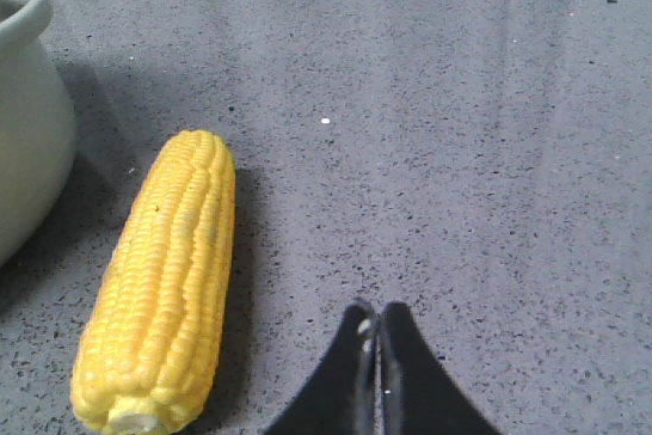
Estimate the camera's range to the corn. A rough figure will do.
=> The picture puts the corn at a depth of 23 cm.
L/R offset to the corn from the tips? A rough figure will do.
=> The side-to-side move that centers the gripper on the corn is 8 cm left.
